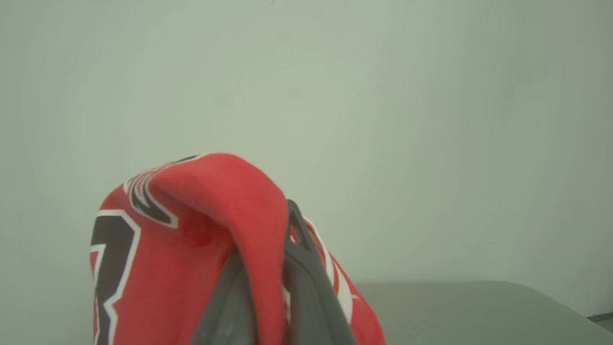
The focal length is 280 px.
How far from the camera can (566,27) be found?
22.43 inches

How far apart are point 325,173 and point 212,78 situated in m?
0.263

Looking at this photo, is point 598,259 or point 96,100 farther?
point 598,259

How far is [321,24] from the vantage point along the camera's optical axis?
1.598 feet

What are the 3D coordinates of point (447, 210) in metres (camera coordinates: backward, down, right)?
(-0.626, 0.082, 0.307)

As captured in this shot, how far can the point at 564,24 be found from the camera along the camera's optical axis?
0.567 m

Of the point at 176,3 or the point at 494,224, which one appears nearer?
the point at 176,3

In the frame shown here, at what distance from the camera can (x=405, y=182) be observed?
0.594 m

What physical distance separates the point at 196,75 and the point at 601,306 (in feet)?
4.669

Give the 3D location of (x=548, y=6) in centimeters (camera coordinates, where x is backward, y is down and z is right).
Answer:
(-55.0, -30.3, 44.3)

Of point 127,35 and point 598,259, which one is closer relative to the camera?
point 127,35

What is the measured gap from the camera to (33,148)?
418 mm

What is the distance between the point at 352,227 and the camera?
59.9cm

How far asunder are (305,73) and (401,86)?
18.0cm

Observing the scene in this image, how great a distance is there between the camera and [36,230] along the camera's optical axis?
1.466 ft

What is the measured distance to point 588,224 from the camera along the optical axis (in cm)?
76.4

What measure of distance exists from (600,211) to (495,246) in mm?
343

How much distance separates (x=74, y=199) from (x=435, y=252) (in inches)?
29.21

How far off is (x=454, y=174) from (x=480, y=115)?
123mm

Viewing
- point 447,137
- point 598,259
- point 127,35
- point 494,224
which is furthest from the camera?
point 598,259

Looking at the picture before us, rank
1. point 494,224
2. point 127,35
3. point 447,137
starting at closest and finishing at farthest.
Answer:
point 127,35 → point 447,137 → point 494,224

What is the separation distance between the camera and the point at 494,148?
60.6 cm

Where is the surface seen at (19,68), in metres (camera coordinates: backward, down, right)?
(-0.388, -0.156, -0.424)
